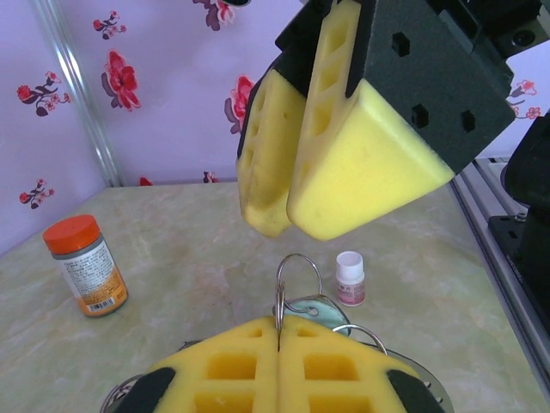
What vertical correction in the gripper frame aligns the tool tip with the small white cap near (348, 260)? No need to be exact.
down 13 centimeters
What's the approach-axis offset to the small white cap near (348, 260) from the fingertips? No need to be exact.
19 centimeters
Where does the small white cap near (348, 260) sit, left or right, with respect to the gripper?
right
